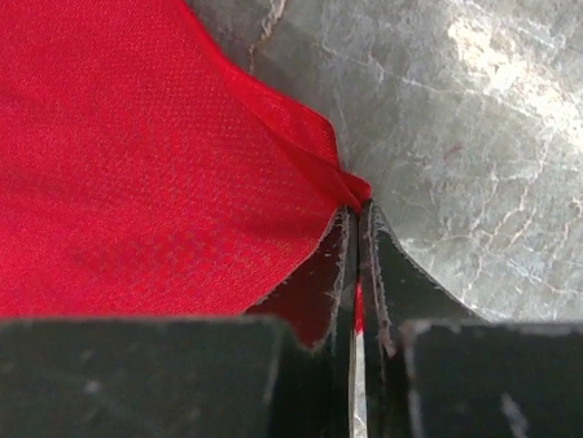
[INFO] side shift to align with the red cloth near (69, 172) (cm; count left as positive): +7.7
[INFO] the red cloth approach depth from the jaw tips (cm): 0.8
